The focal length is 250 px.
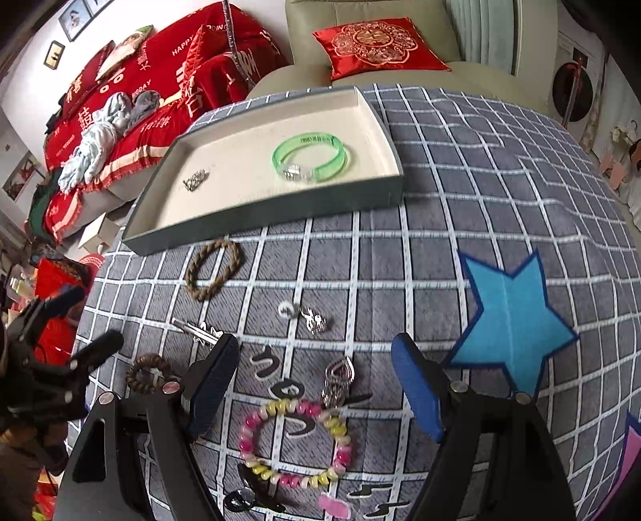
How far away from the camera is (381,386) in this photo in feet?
0.444

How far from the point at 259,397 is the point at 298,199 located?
14.6 centimetres

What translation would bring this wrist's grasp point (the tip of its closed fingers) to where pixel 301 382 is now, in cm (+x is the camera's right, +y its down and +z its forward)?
(-0.9, 3.3, 1.8)

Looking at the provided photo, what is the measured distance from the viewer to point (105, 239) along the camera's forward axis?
1120mm

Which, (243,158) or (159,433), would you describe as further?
(243,158)

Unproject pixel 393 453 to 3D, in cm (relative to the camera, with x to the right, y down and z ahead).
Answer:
(4.8, 10.8, 11.3)

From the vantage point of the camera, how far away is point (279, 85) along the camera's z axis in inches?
21.86

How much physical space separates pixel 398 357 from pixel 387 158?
178mm

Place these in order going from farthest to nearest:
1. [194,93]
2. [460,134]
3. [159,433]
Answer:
1. [194,93]
2. [460,134]
3. [159,433]

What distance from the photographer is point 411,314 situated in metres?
0.152

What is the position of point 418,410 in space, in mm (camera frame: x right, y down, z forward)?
(39, 51, 76)

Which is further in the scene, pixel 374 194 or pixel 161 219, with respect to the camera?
pixel 161 219

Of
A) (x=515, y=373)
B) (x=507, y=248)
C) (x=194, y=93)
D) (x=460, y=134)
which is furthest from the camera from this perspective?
(x=194, y=93)

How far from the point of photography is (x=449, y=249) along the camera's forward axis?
0.167 m

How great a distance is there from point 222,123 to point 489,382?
1.404 feet

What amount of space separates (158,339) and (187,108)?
0.884 m

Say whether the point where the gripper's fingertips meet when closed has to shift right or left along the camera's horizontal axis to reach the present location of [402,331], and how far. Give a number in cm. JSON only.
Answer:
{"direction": "right", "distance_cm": 5.5}

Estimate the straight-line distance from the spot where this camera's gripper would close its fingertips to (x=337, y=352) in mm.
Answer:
30

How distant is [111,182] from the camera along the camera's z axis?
926 millimetres

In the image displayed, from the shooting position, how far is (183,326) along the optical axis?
18.1cm

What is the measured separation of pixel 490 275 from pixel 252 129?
1.141 ft

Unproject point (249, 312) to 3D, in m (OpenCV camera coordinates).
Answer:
(-0.047, 0.029, 0.177)

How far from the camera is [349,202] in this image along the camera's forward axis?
0.190 metres

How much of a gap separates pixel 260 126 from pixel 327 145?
134 millimetres

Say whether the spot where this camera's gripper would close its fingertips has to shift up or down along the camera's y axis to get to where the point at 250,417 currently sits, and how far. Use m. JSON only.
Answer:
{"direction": "down", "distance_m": 0.057}

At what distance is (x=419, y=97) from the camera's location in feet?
0.930

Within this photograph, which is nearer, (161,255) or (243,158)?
(161,255)
